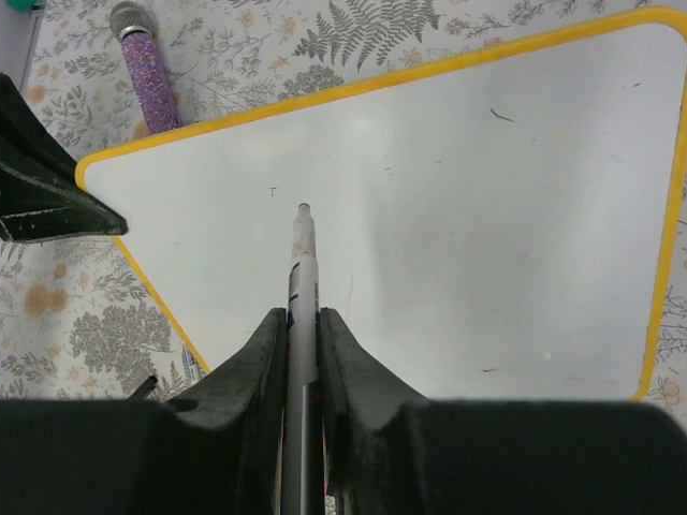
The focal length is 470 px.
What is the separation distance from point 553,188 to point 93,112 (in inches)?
22.92

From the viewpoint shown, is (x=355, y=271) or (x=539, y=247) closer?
(x=539, y=247)

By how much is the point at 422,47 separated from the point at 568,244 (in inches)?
11.04

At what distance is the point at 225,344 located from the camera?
1.271 ft

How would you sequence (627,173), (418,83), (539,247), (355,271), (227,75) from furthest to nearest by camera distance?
(227,75) > (355,271) > (539,247) > (627,173) > (418,83)

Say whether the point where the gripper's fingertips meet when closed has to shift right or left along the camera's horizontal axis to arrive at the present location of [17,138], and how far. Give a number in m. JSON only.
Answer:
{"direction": "left", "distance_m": 0.202}

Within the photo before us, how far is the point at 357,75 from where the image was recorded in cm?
48.8

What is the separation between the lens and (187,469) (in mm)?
40

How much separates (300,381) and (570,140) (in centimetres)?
20.4

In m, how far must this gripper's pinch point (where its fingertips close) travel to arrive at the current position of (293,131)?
0.14

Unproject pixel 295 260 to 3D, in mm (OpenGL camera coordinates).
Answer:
(-16, -1, -156)

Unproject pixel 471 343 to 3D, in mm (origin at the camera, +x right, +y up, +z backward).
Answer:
(94, -64, -351)

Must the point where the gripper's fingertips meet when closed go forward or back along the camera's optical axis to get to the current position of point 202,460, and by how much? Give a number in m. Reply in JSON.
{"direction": "back", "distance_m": 0.104}

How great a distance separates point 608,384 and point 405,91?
278 mm

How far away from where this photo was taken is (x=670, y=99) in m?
0.23

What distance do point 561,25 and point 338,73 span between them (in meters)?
0.21

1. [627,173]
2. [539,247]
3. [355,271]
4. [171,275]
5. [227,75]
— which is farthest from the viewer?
[227,75]

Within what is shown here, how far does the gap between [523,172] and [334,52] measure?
317 mm

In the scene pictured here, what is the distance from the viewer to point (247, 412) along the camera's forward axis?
69mm

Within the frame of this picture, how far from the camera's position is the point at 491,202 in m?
0.27

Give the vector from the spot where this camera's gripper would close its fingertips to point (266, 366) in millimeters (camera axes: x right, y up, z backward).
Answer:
(-3, -3, 54)

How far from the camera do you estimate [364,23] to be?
495 millimetres

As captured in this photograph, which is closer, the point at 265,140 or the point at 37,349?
the point at 265,140

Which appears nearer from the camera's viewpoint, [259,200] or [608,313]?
[259,200]

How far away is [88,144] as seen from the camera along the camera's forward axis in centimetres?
59.2

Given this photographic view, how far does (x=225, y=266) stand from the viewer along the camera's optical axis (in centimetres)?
32.8

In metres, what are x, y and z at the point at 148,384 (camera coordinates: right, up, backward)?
(-0.220, -0.143, -0.504)
